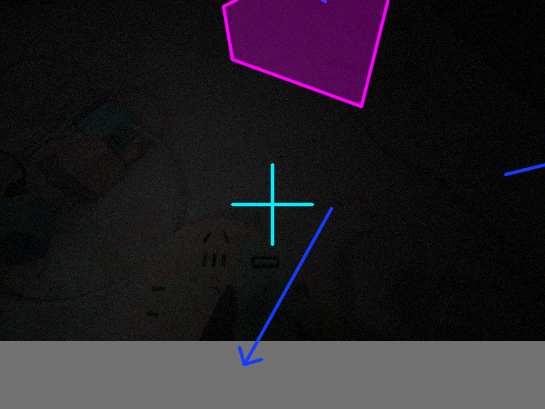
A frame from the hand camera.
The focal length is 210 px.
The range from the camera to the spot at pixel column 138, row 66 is 29.1 centimeters.
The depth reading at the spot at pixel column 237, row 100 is 26.2 centimeters.
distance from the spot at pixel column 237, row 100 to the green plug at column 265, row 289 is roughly 22.2 centimeters
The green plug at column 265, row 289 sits 8.4 centimeters from the camera.
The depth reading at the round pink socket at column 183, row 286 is 12.9 centimeters.
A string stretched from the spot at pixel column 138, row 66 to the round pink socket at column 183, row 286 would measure 29.3 centimeters.
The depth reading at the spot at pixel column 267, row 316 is 7.9 centimeters.
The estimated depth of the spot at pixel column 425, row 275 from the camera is 16.6 centimeters.
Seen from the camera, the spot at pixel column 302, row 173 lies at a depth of 21.0 centimeters.
